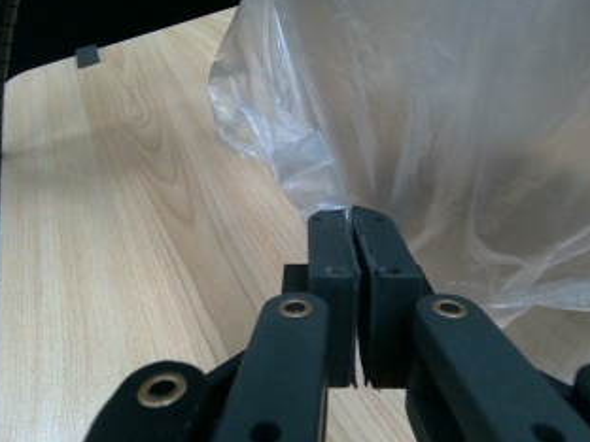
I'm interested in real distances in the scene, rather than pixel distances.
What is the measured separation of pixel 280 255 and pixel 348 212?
7.9 cm

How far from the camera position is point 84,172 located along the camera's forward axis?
26.9cm

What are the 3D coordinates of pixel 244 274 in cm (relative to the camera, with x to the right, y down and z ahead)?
(-2.3, 2.5, 19.2)

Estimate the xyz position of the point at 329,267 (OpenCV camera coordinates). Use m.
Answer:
(0.007, 0.009, 0.082)

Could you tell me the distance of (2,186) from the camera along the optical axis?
27.3 cm

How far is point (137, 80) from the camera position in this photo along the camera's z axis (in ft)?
1.17

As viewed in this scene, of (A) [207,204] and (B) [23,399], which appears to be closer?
(B) [23,399]

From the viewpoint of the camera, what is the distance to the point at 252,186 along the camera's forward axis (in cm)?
23.6

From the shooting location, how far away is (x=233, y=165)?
25.2 cm

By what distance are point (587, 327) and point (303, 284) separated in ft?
0.44

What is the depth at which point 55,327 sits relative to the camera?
18.8 cm

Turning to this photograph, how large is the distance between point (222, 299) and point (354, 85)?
0.361 feet

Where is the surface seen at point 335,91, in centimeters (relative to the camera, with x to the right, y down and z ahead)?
(1.2, -3.9, 12.4)

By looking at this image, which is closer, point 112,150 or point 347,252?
point 347,252

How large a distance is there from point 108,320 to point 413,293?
155 mm

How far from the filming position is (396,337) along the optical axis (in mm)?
78

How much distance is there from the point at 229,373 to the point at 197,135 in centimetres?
23.8

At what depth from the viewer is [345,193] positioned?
0.13 metres

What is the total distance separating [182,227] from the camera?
0.22m

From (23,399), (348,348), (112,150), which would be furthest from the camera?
(112,150)

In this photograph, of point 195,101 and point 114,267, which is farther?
point 195,101

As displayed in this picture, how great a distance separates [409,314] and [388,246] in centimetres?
1.6

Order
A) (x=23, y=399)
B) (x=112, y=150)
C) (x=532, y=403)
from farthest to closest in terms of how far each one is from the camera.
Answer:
(x=112, y=150) → (x=23, y=399) → (x=532, y=403)
